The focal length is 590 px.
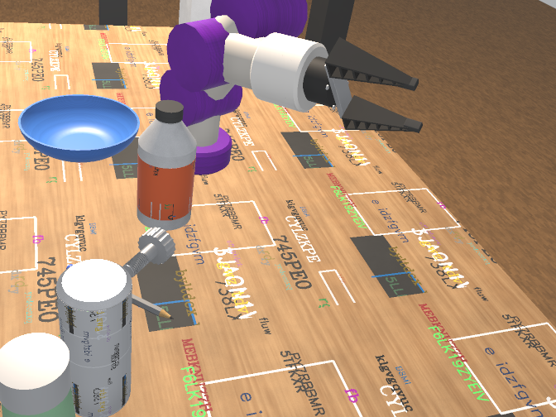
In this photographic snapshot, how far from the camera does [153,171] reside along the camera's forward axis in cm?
64.4

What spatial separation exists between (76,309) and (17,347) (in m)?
0.158

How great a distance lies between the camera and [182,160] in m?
0.643

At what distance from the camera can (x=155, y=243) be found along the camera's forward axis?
624mm

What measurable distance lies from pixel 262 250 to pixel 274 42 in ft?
0.776

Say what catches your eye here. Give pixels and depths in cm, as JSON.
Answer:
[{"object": "bowl", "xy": [79, 127], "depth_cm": 83.9}, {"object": "can", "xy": [97, 334], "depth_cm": 42.0}, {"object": "bottle", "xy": [165, 170], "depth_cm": 64.1}, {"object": "bolt", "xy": [151, 250], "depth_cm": 62.1}]

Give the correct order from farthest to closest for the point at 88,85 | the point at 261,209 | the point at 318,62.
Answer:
the point at 88,85, the point at 261,209, the point at 318,62

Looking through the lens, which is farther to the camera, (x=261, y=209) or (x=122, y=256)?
(x=261, y=209)

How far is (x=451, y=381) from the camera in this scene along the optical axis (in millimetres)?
573

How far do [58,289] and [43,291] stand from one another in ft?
0.622

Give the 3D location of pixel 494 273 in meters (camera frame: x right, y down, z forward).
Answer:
(0.264, 0.079, 0.722)

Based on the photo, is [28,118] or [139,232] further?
[28,118]

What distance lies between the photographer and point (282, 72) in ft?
1.919

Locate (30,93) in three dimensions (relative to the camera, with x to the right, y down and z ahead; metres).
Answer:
(-0.387, -0.180, 0.911)

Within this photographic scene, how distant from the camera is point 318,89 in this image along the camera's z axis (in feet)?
1.917

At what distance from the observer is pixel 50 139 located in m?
0.804

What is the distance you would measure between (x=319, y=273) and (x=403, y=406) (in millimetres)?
182

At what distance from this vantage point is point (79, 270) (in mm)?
428
